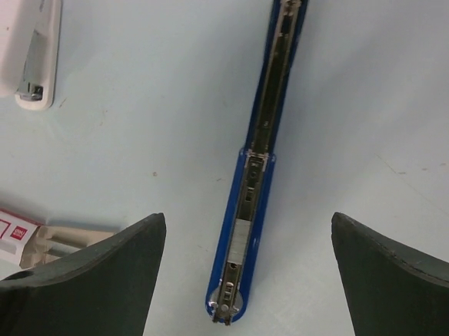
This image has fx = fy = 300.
Q: If the gripper moves 10 inches in the direction it points, is it still short of the white stapler @ <29, 22>, or not? Yes or no?
A: No
Q: Left of the end effector or right of it, where's the white stapler @ <29, 22>? Use a full sentence.
A: To center on the white stapler @ <29, 22>, the arm must translate left.
